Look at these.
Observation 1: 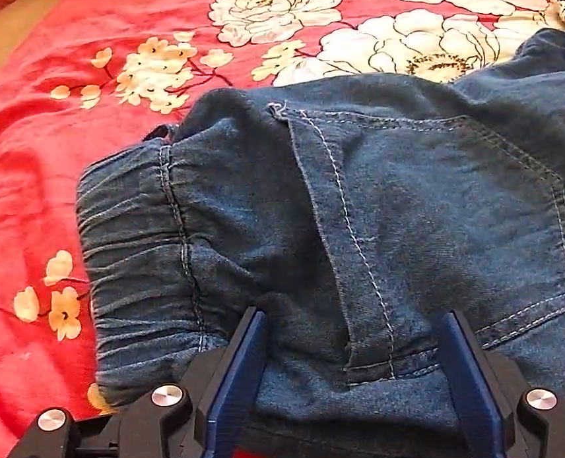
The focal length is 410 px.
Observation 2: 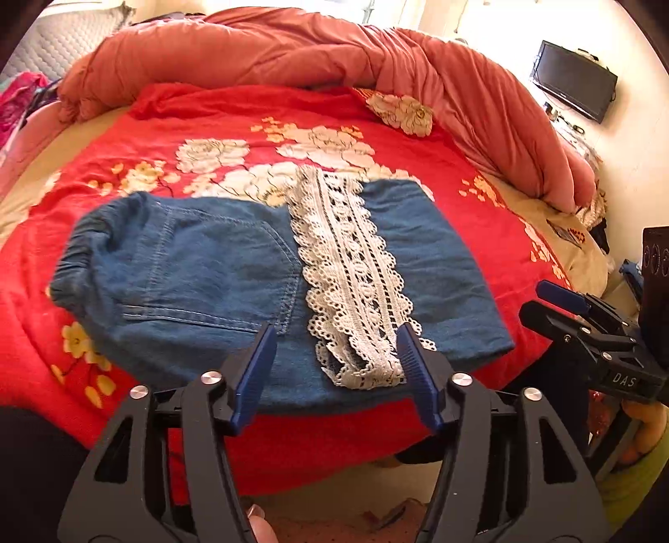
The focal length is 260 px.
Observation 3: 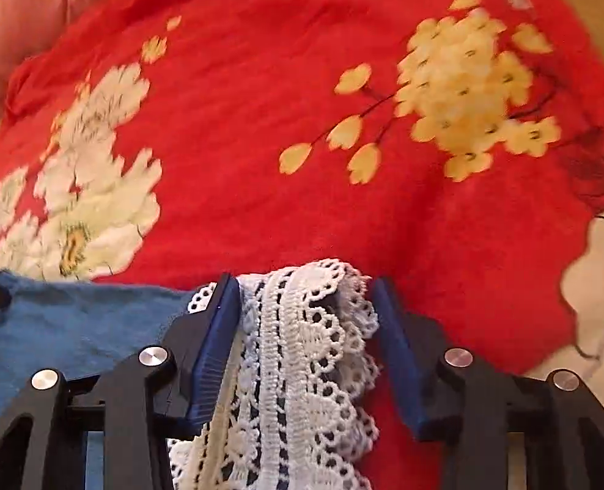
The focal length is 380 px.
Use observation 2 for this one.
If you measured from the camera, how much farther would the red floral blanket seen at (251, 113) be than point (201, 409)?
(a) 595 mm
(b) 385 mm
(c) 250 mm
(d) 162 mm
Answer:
(b)
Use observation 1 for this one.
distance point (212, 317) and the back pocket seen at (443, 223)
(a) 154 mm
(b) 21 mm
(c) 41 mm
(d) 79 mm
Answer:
(d)
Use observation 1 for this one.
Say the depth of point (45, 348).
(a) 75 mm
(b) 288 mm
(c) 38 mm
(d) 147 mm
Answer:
(d)
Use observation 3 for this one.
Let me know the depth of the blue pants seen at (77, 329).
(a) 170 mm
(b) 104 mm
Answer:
(a)
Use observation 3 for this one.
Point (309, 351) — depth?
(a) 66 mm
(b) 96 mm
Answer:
(b)
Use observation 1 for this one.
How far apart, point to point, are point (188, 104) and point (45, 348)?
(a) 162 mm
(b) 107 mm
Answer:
(a)
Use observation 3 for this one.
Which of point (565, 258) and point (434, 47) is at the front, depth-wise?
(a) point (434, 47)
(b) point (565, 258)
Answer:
(b)
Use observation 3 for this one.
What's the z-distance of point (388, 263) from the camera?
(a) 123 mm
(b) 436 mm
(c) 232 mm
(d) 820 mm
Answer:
(a)
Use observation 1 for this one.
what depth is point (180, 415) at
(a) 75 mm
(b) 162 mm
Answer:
(a)
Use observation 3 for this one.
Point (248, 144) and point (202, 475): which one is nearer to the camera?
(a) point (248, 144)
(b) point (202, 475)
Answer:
(b)
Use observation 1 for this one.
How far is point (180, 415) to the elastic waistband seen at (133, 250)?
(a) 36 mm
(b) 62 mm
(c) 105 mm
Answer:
(b)
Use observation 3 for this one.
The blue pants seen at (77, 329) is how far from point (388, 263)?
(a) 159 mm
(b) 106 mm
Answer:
(a)
